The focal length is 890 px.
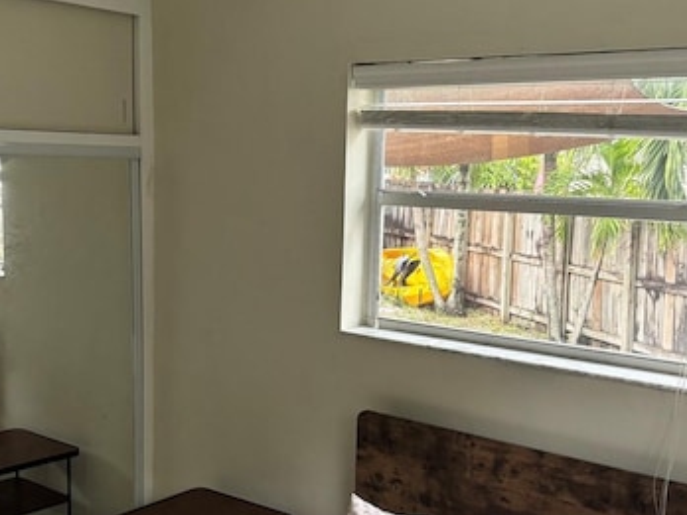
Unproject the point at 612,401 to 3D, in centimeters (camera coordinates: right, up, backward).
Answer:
(79, -42, -259)

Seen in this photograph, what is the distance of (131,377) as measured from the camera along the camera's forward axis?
383 cm

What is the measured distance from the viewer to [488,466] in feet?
9.02

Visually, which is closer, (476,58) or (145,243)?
(476,58)

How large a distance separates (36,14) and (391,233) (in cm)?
154

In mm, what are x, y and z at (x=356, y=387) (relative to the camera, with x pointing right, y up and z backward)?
(46, -466, -3161)

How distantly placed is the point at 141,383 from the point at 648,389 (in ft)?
7.19

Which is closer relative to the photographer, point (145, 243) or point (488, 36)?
point (488, 36)

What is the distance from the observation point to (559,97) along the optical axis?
110 inches

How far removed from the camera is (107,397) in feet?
12.4

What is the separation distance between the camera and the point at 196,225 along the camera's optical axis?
3623 mm

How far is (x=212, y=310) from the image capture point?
3.60 meters

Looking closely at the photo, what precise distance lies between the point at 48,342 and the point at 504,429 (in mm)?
1850

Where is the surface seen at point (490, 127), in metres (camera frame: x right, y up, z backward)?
(0.47, 0.42, -2.89)

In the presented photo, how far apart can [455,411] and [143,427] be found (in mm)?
1572

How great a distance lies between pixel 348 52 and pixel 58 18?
1.15 metres

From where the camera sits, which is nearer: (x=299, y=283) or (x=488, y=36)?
(x=488, y=36)

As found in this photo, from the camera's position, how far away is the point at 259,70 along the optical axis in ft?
11.0

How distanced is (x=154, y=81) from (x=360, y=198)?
1096 millimetres

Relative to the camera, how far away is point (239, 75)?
11.2 ft

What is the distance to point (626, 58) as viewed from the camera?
100 inches
